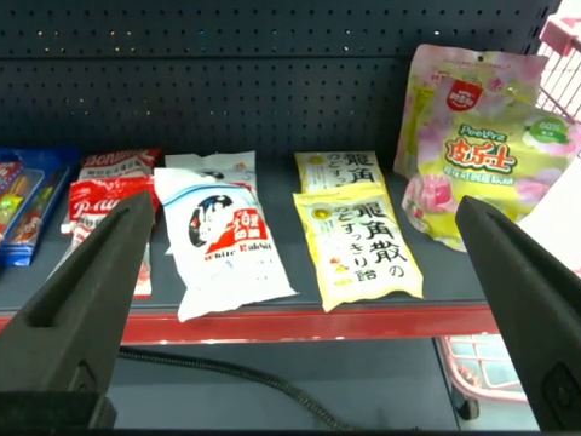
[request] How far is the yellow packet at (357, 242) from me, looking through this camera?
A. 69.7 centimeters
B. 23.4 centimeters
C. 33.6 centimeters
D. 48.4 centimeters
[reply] D.
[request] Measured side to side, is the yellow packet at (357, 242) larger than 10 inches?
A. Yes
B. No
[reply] B.
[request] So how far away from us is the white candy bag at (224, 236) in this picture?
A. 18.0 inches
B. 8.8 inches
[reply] A.
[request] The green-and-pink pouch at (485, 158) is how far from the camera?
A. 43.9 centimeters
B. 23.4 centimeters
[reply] A.
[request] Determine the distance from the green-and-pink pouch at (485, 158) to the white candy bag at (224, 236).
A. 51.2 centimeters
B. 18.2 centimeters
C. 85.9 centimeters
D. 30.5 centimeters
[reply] D.
